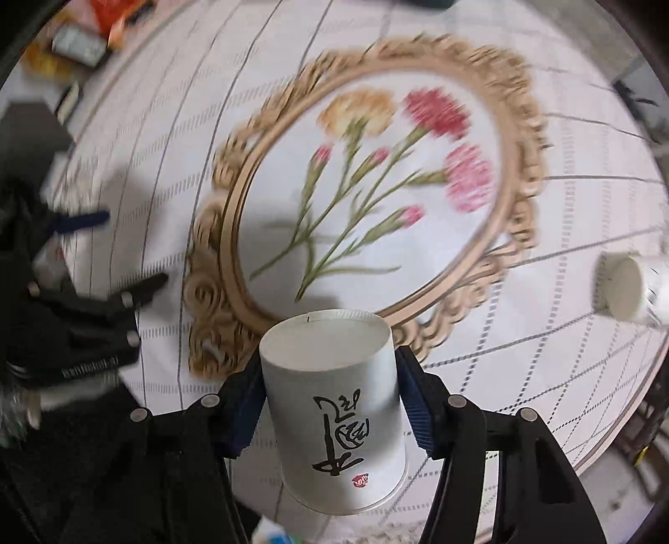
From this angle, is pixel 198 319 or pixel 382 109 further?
pixel 198 319

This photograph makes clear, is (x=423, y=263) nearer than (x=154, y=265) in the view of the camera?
Yes

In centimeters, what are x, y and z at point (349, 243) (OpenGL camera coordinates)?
(1.2, 3.0, -18.3)

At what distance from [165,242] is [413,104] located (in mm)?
249

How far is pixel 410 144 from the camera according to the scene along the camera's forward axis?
0.17 metres

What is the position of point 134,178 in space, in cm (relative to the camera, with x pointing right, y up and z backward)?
(-21.9, 11.9, -20.4)

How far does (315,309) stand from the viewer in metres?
0.19

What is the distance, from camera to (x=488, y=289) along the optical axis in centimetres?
17.2

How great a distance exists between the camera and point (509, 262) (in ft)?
0.54

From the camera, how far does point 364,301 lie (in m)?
0.19

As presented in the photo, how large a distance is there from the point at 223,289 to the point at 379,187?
147 mm

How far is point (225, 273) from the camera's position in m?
0.20

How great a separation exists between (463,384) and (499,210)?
143mm

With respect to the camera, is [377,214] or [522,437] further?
[377,214]

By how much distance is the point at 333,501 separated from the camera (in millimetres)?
84

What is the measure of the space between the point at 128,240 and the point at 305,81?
23.9 centimetres

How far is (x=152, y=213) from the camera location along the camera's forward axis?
8.04 inches
